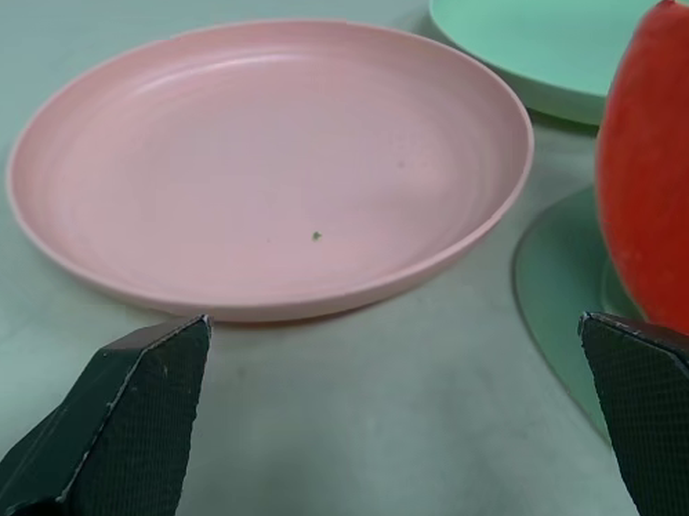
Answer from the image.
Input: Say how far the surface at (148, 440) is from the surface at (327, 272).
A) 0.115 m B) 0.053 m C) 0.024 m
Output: A)
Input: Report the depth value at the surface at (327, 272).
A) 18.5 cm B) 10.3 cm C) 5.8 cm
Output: A)
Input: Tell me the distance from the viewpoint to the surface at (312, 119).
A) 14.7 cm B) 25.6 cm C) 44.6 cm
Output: B)
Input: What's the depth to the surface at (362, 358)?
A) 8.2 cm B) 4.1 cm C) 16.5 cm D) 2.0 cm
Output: C)
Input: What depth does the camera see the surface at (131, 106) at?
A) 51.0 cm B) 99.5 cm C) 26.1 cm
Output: C)
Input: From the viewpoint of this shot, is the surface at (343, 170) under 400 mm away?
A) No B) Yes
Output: B)
